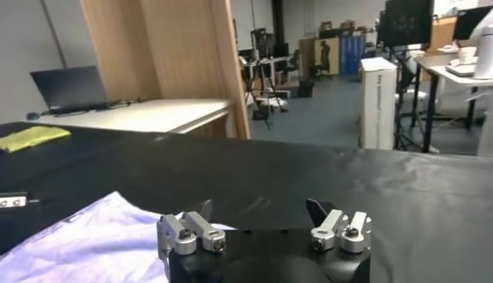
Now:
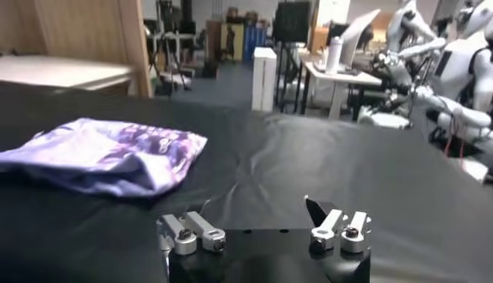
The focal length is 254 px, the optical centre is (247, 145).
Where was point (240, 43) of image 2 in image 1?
[336, 56]
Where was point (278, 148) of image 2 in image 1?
[458, 235]
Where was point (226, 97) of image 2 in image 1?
[325, 115]
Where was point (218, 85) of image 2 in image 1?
[316, 104]
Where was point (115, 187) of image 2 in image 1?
out of view
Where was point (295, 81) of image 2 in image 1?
[411, 90]
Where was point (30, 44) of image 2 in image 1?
[151, 90]
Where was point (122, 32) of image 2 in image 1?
[220, 67]
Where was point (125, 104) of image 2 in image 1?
[219, 150]
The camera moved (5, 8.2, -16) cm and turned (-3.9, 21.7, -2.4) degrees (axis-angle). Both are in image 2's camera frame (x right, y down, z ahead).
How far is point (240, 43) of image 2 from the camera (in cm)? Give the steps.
Same point in image 1: (336, 56)
Lens distortion: small
Corrected for the turn = (336, 56) rotated by (3.9, -21.7, 2.4) degrees = (241, 44)
Disparity in x = 241 - 240 = 1 px, too small to triangulate
Depth by eye ≈ 685.7 cm
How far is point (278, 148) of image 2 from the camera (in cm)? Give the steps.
Same point in image 1: (458, 235)
Lens distortion: small
Corrected for the turn = (458, 235) rotated by (3.9, -21.7, 2.4) degrees = (325, 206)
Disparity in y = 206 - 148 = 58 px
Pixels from centre = 206 - 145 = 61 px
Depth = (focal length * move down - pixels from centre * move ahead) / disparity = (254 * 8.2 - 61 * (-16)) / 58 = (2082.8 - (-976)) / 58 = 3058.8 / 58 = 52.7 cm
